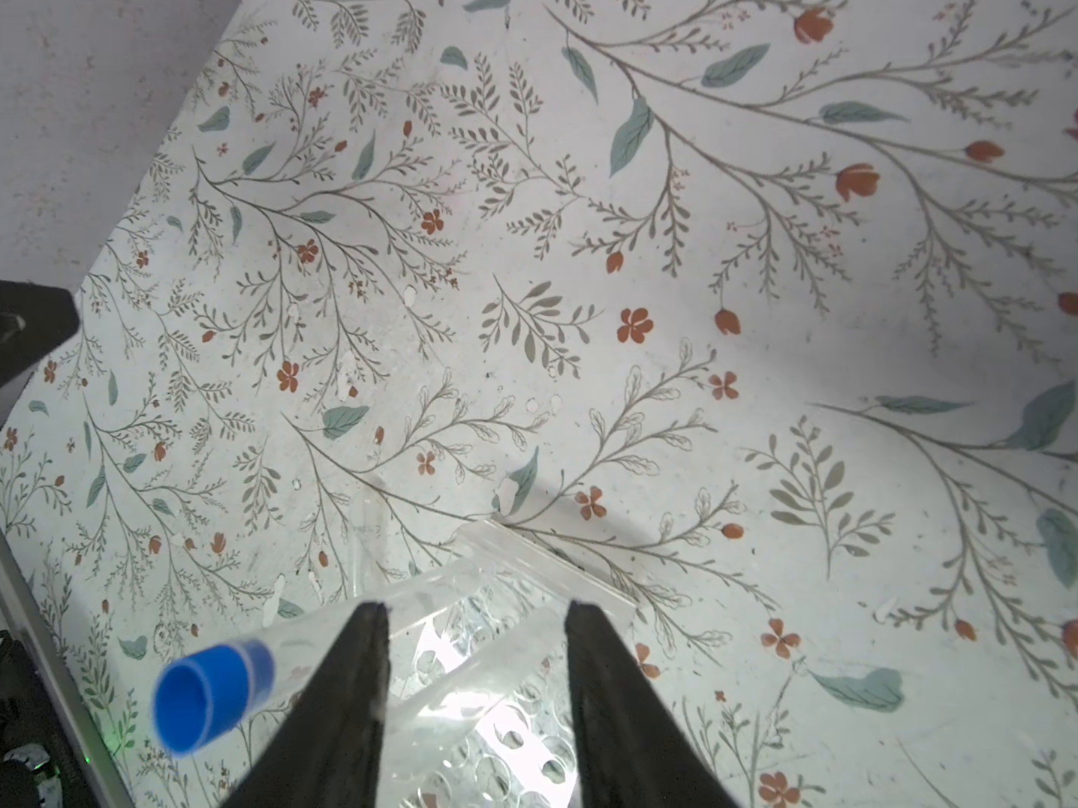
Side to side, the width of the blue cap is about 1.5 centimeters.
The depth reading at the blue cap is 9.7 centimeters.
